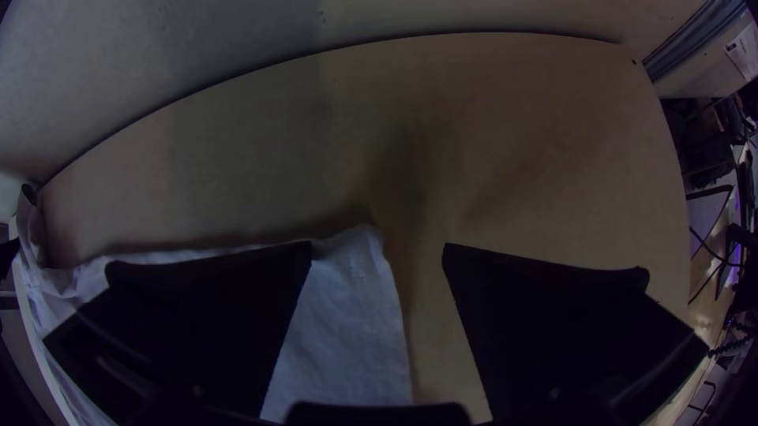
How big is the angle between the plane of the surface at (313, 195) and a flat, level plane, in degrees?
0

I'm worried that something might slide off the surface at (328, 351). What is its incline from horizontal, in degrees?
2

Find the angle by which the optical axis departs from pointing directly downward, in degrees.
4

